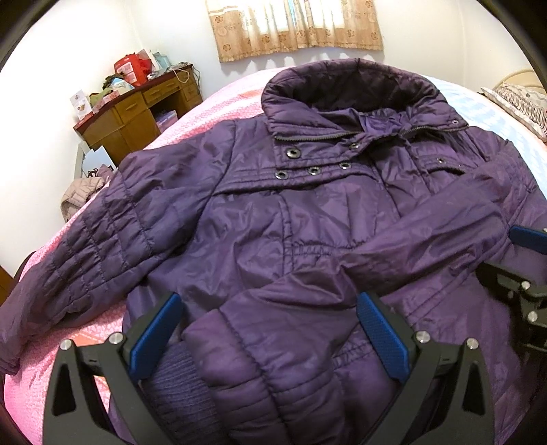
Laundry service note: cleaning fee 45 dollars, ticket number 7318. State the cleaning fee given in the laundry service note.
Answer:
45 dollars.
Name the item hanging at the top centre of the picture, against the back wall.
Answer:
It is a light-coloured patterned curtain.
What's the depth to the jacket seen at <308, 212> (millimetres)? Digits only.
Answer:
149
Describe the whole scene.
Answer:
A dark purple quilted jacket is spread out on a bed with pink and pale blue covers, and black and blue gripper fingers reach in at the lower edge. Behind the bed are a wooden desk with items piled on it, a white wall and a curtained window.
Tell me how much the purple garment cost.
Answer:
Can't tell from the photo.
